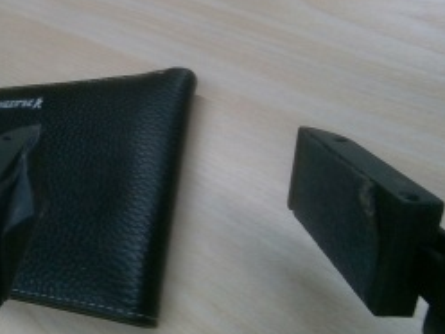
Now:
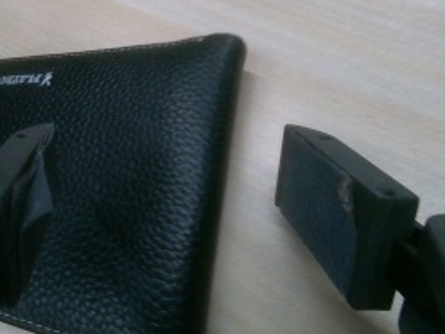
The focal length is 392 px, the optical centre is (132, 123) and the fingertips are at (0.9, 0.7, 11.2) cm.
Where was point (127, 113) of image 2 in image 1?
[103, 128]
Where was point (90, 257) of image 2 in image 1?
[70, 238]
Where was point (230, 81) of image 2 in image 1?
[183, 103]
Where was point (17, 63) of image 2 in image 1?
[12, 91]
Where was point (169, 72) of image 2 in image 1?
[136, 96]
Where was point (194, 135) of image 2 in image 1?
[154, 143]
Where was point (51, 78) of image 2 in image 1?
[41, 102]
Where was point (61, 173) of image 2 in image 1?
[49, 175]
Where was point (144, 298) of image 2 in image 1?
[113, 265]
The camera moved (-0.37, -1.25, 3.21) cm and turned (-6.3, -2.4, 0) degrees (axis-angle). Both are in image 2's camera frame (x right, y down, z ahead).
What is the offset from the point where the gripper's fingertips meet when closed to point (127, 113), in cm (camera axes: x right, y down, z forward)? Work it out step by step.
In image 1: (103, 128)
Lens distortion: small
With the camera's turn undone = (103, 128) rotated by (6.3, 2.4, 0) degrees = (119, 85)
Shift in y = 85 - 113 = -28 px
Pixels from centre = 85 - 123 = -38 px
Depth = (focal length · move down - pixels from centre · move ahead) / shift = (392 · (-1.25) - (-38) · 3.21) / (-28) = (-490 - (-121.98)) / (-28) = -368.02 / (-28) = 13.1 cm
Right of the camera = (x - centre x) · depth / focal length = (127 - 132) · 13.1 / 392 = -0.2 cm
Down from the camera = (y - centre y) · depth / focal length = (113 - 123) · 13.1 / 392 = -0.3 cm
From the fingertips = (right, down, depth) - fingertips = (-0.2, -0.3, 13.1) - (0.9, 0.7, 11.2) = (-1.1, -1.0, 1.9) cm
Is that point where the fingertips would close? no
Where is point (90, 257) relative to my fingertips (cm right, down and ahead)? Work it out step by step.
In image 1: (70, 238)
Lens distortion: small
With the camera's turn undone = (70, 238) rotated by (6.3, 2.4, 0) degrees = (88, 192)
Shift in y = 192 - 257 = -65 px
Pixels from centre = 192 - 123 = 69 px
Depth = (focal length · move down - pixels from centre · move ahead) / shift = (392 · (-1.25) - 69 · 3.21) / (-65) = (-490 - 221.49) / (-65) = -711.49 / (-65) = 10.9 cm
Right of the camera = (x - centre x) · depth / focal length = (90 - 132) · 10.9 / 392 = -1.2 cm
Down from the camera = (y - centre y) · depth / focal length = (257 - 123) · 10.9 / 392 = 3.7 cm
From the fingertips = (right, down, depth) - fingertips = (-1.2, 3.7, 10.9) - (0.9, 0.7, 11.2) = (-2.1, 3.0, -0.3) cm
Is that point where the fingertips would close? no
